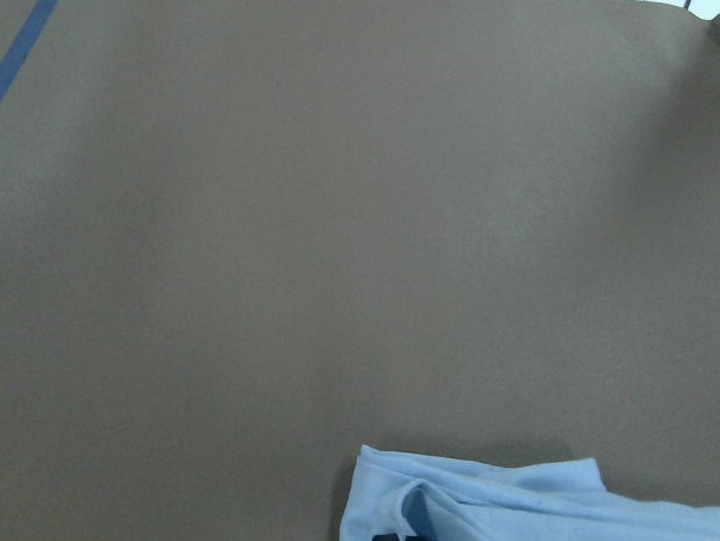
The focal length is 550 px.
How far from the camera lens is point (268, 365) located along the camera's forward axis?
0.686 feet

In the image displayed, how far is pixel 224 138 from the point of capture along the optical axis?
9.98 inches

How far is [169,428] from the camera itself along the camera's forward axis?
0.195 meters

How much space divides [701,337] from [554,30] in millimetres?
189

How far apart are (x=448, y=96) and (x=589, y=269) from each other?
112 millimetres

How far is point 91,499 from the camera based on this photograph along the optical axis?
0.182m

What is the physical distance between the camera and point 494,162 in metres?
0.267

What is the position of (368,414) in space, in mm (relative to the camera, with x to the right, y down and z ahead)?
(3, 54, 206)

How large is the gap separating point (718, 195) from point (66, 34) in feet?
1.097

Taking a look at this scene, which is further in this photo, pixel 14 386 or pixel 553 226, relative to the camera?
pixel 553 226

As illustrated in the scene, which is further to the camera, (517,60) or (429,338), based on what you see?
(517,60)

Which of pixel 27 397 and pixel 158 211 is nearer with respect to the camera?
pixel 27 397

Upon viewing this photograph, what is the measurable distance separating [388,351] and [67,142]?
0.167m

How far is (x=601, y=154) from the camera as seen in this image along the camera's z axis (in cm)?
27.8

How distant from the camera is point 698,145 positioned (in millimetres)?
290

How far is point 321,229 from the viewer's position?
0.783 ft

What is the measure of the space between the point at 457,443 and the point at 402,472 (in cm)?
2.9

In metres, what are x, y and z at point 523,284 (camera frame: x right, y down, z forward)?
(0.072, 0.006, 0.239)

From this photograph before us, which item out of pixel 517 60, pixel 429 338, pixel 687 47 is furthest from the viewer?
pixel 687 47

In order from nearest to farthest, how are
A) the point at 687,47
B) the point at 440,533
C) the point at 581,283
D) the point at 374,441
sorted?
the point at 440,533 < the point at 374,441 < the point at 581,283 < the point at 687,47

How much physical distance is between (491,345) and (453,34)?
0.180 m

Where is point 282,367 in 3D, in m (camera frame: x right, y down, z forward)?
(-0.030, 0.037, 0.210)

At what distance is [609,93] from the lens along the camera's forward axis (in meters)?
0.298
